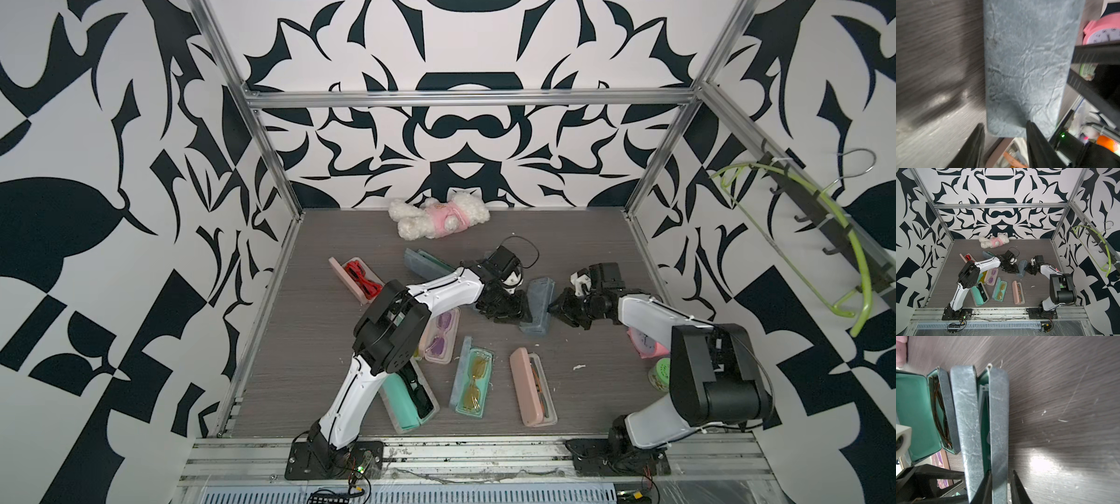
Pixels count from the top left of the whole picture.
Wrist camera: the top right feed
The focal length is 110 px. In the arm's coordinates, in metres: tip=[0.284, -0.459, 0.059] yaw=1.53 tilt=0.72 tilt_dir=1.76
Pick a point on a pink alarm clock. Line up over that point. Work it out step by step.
Pink alarm clock: pixel (1114, 28)
Where the gripper would land: (1003, 129)
Offset right in the image ≈ 0.284 m
Offset up in the image ≈ 0.080 m
Image right, in the arm's axes = (cos(yaw), sin(yaw)) = (cos(1.53), sin(1.53)) = (0.041, 0.999)
Image up, in the arm's axes = (-sin(yaw), cos(yaw)) = (-0.999, 0.041)
Move = offset right * image right + offset up * image up = 0.284 * (0.041, 0.999) + 0.080 * (-0.999, 0.041) = (-0.068, 0.287) m
New position = tip + move = (0.284, -0.459) + (-0.068, 0.287) = (0.216, -0.172) m
Length of the move = sqrt((-0.068)^2 + 0.287^2) = 0.295 m
Already lined up (within 0.02 m)? 0.295 >= 0.02, so no
